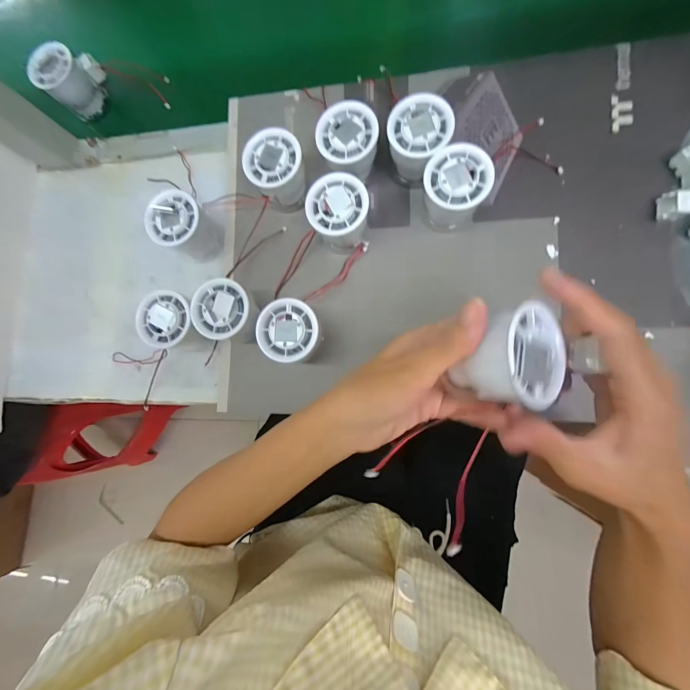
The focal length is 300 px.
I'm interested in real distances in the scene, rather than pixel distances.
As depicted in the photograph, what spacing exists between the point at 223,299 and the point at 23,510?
66.13 inches

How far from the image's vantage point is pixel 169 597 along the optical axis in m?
0.208

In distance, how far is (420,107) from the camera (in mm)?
269

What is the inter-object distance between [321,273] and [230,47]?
747 millimetres

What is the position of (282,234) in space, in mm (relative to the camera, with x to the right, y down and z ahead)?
(-70, -124, 335)

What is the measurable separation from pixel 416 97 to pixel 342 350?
242 mm

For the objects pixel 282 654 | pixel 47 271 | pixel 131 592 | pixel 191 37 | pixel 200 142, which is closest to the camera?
pixel 282 654

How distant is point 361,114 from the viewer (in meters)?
0.277

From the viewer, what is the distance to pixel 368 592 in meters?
0.234

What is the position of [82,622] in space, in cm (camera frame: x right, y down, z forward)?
(-17.1, 18.0, 19.5)

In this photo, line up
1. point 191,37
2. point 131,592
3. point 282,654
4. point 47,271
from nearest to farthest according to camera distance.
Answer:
point 282,654, point 131,592, point 47,271, point 191,37

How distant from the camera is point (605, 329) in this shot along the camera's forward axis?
0.156m

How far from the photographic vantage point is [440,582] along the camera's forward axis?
26.5cm

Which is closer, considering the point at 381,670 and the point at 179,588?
the point at 381,670

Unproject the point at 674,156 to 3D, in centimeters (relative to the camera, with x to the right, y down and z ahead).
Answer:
(30.4, -17.4, 27.7)

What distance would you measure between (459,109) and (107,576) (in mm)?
528

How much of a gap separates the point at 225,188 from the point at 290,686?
17.02 inches

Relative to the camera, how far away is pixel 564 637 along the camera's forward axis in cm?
43.7

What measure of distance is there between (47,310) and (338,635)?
52.9cm

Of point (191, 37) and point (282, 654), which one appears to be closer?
point (282, 654)

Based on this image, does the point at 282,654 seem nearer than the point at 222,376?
Yes

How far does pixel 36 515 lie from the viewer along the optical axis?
1.324 metres

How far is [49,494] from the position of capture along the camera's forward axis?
1.323 meters
